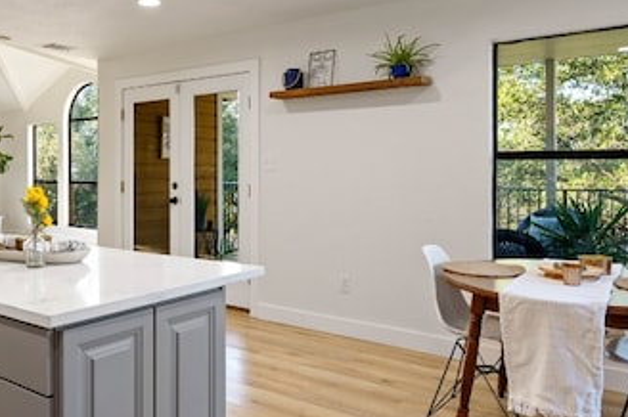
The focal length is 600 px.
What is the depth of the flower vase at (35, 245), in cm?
208.2
